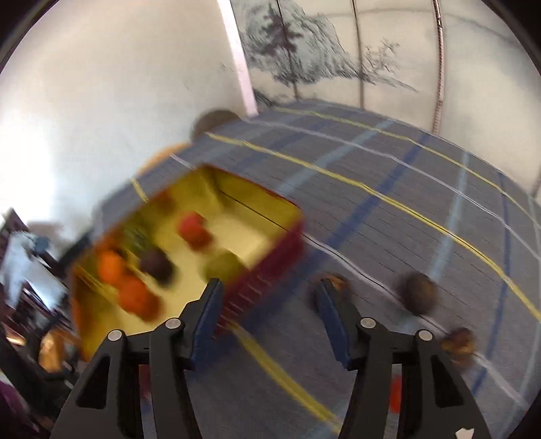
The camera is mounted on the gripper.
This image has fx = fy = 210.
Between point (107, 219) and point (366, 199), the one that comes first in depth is point (366, 199).
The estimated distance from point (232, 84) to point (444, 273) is 185 centimetres.
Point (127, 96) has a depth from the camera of 98 centimetres.
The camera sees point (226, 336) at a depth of 15 centimetres.
